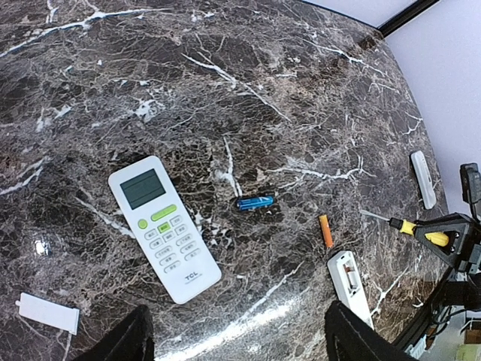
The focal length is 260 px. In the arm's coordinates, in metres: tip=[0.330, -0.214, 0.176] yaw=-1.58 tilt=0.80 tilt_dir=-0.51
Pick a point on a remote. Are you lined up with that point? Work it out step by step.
Remote: pixel (169, 238)
Spot straight below the gripper: (169, 279)
Gap right in the picture: about 0.000 m
Gap up in the picture: about 0.038 m
Picture right, in the arm's axes = (cos(yaw), sin(yaw)) = (cos(-1.58), sin(-1.58)) = (-0.009, -1.000)
Picture up, in the arm's axes = (-sin(yaw), cos(yaw)) = (1.000, -0.009)
Move = gap right * picture right + gap up * picture up = 0.000 * (-0.009, -1.000) + 0.038 * (1.000, -0.009) = (0.038, 0.000) m
New position = tip + move = (0.330, -0.214) + (0.038, 0.000) = (0.368, -0.214) m
Length of the move = sqrt(0.038^2 + 0.000^2) = 0.038 m
Lined up (within 0.02 m)? 0.038 >= 0.02, so no
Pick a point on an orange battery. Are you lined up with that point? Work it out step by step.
Orange battery: pixel (323, 218)
Spot straight below the gripper: (169, 279)
Gap right in the picture: about 0.196 m
Gap up in the picture: about 0.063 m
Picture right, in the arm's axes = (cos(yaw), sin(yaw)) = (cos(-1.58), sin(-1.58)) = (-0.009, -1.000)
Picture up, in the arm's axes = (-sin(yaw), cos(yaw)) = (1.000, -0.009)
Move = gap right * picture right + gap up * picture up = 0.196 * (-0.009, -1.000) + 0.063 * (1.000, -0.009) = (0.061, -0.197) m
New position = tip + move = (0.330, -0.214) + (0.061, -0.197) = (0.391, -0.411) m
Length of the move = sqrt(0.061^2 + (-0.197)^2) = 0.206 m
Lined up (within 0.02 m)? 0.206 >= 0.02, so no
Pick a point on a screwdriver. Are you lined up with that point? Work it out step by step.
Screwdriver: pixel (406, 227)
Spot straight below the gripper: (169, 279)
Gap right in the picture: about 0.303 m
Gap up in the picture: about 0.040 m
Picture right, in the arm's axes = (cos(yaw), sin(yaw)) = (cos(-1.58), sin(-1.58)) = (-0.009, -1.000)
Picture up, in the arm's axes = (-sin(yaw), cos(yaw)) = (1.000, -0.009)
Move = gap right * picture right + gap up * picture up = 0.303 * (-0.009, -1.000) + 0.040 * (1.000, -0.009) = (0.037, -0.303) m
New position = tip + move = (0.330, -0.214) + (0.037, -0.303) = (0.367, -0.517) m
Length of the move = sqrt(0.037^2 + (-0.303)^2) = 0.305 m
Lined up (within 0.02 m)? 0.305 >= 0.02, so no
